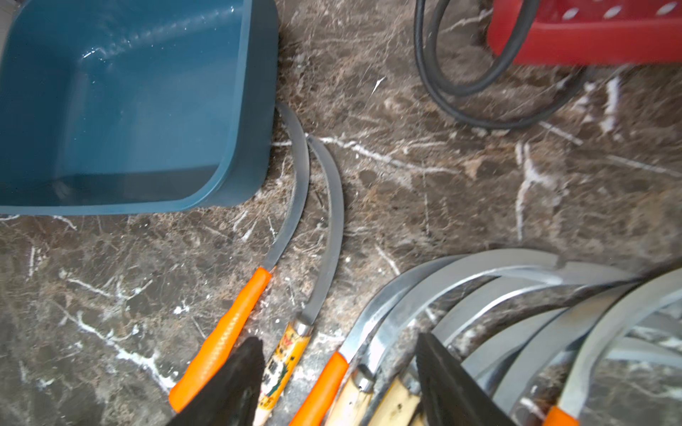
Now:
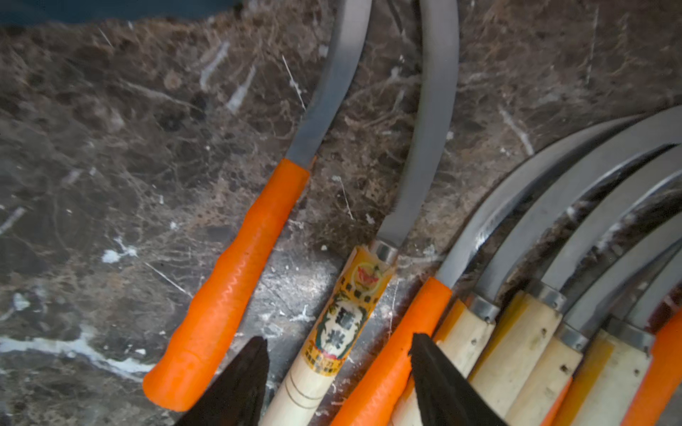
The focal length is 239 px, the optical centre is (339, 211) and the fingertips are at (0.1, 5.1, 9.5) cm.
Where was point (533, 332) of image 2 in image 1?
[393, 405]
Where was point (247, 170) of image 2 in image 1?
[245, 270]
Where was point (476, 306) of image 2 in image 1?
[357, 379]
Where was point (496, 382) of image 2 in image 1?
out of view
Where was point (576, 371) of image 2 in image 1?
out of view
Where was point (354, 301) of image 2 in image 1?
[278, 356]
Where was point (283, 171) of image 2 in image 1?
[257, 273]
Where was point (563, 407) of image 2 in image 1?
out of view
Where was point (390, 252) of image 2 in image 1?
[303, 328]
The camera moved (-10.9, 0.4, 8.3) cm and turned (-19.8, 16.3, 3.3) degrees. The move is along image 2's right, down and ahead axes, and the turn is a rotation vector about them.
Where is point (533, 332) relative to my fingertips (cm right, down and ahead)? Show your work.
Same point in image 1: (393, 405)
Lens distortion: small
Without the rotation = (393, 405) rotated by (19.8, -16.3, -3.3) degrees = (327, 291)
Parallax in x = 327 − 533 = -206 px
Pixels from centre = 327 − 339 = -12 px
Depth = (focal length × move right − pixels from centre × move ahead) / parallax = (239 × (-10.9) − (-12) × 8.3) / (-206) = (-2605.1 − (-99.6)) / (-206) = -2505.5 / (-206) = 12.2 cm
Right of the camera ≈ 9.9 cm
Down from the camera ≈ 5.8 cm
From the fingertips = (right, down, depth) − fingertips = (9.9, 5.8, 12.2) − (0.1, 5.1, 9.5) = (9.8, 0.7, 2.7) cm
If I closed now, would that point be between the fingertips? no
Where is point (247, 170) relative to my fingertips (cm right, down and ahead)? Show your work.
Same point in image 1: (245, 270)
Lens distortion: small
Without the rotation = (245, 270) rotated by (19.8, -16.3, -3.3) degrees = (160, 197)
Parallax in x = 160 − 247 = -87 px
Pixels from centre = 160 − 339 = -179 px
Depth = (focal length × move right − pixels from centre × move ahead) / parallax = (239 × (-10.9) − (-179) × 8.3) / (-87) = (-2605.1 − (-1485.7)) / (-87) = -1119.4 / (-87) = 12.9 cm
Right of the camera = (x − centre x) × depth / focal length = (247 − 339) × 12.9 / 239 = -5.0 cm
Down from the camera = (y − centre y) × depth / focal length = (170 − 211) × 12.9 / 239 = -2.2 cm
From the fingertips = (right, down, depth) − fingertips = (-5.0, -2.2, 12.9) − (0.1, 5.1, 9.5) = (-5.1, -7.3, 3.4) cm
If I closed now, would that point be between the fingertips? no
